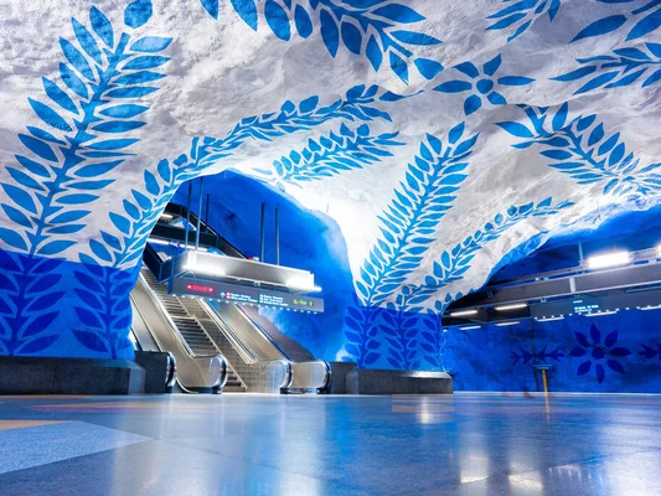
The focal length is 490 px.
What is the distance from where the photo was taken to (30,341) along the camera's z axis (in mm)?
7869

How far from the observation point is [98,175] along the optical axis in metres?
7.94

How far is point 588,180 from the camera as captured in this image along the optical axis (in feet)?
35.5

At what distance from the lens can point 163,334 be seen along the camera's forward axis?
13791 mm

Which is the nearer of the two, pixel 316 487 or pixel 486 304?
pixel 316 487

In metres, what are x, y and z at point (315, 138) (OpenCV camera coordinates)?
(-0.28, -2.07, 9.19)

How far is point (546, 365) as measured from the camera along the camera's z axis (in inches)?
843

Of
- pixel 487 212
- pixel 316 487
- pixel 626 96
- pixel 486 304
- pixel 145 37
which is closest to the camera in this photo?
pixel 316 487

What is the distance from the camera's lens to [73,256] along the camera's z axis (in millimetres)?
8557

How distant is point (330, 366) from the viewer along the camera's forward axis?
42.9 feet

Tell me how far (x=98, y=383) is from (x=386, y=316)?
8049 mm

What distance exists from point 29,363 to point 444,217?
28.8 feet

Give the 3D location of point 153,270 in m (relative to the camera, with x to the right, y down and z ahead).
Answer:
(-6.27, 0.81, 17.18)

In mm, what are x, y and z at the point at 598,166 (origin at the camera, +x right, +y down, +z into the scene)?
(5679, -1722, 10311)

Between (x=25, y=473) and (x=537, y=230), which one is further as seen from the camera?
(x=537, y=230)

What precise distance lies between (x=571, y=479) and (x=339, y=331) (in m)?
14.9

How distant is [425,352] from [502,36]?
33.2 feet

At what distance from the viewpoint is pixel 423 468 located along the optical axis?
1.28 metres

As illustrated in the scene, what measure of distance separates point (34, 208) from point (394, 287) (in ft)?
29.1

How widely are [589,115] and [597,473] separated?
9.08 metres

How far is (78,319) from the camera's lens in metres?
8.42

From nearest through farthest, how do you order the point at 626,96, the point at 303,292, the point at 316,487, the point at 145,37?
the point at 316,487 < the point at 145,37 < the point at 626,96 < the point at 303,292

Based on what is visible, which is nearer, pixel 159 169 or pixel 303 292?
pixel 159 169
